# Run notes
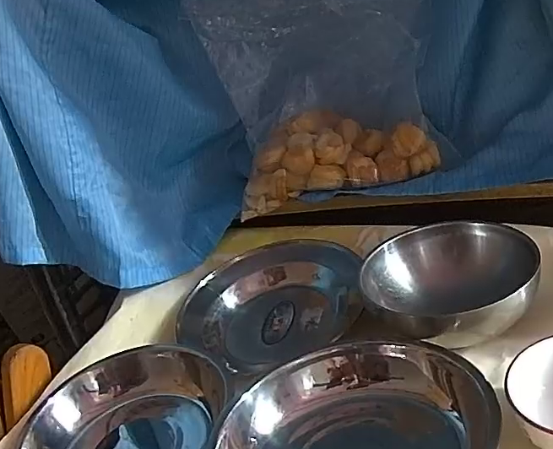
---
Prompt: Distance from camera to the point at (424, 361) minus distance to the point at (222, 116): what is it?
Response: About -256 mm

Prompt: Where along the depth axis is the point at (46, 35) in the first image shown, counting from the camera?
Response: About 494 mm

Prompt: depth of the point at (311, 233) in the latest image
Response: About 548 mm

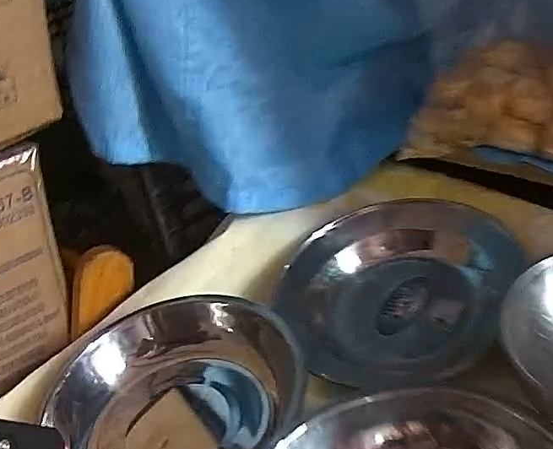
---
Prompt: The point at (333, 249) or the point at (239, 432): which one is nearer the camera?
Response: The point at (239, 432)

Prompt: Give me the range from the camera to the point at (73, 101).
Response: About 437 mm

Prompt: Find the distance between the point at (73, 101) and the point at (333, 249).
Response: About 220 mm

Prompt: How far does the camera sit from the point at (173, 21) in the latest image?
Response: About 396 mm

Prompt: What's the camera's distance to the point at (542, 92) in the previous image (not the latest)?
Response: About 496 mm

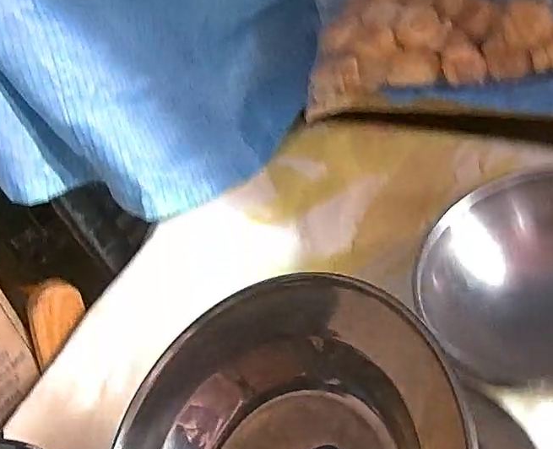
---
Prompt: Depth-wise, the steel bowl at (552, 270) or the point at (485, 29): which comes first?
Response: The steel bowl at (552, 270)

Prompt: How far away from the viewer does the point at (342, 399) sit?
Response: About 176 mm

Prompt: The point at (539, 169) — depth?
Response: About 286 mm

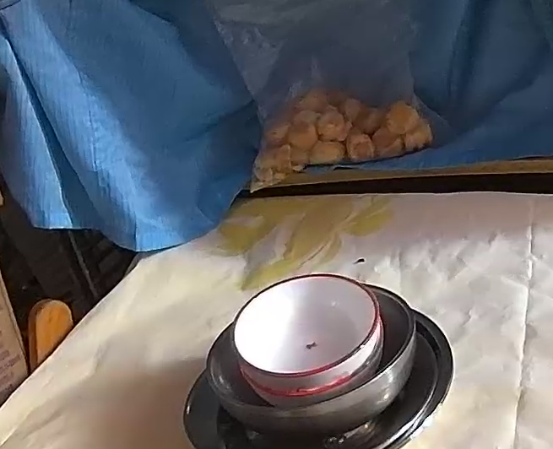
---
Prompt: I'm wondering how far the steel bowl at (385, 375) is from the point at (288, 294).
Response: About 92 mm

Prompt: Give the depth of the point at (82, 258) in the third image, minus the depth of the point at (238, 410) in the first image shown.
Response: 116 mm

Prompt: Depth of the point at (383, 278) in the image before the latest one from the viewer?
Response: About 346 mm

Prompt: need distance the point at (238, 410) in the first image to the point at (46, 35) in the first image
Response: About 354 mm

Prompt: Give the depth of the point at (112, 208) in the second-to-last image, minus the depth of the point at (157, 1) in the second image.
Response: 67 mm

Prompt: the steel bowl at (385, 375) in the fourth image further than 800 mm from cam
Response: No

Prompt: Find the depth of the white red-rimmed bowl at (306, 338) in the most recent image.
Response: About 357 mm

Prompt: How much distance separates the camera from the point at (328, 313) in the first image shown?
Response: About 457 mm

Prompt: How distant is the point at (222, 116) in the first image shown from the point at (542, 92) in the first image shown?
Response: About 293 mm

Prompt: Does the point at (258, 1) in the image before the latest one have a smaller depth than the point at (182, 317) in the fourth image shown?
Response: Yes

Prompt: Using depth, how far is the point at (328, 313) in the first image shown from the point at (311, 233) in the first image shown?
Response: About 108 mm

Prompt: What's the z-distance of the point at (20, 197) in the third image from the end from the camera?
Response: About 420 mm

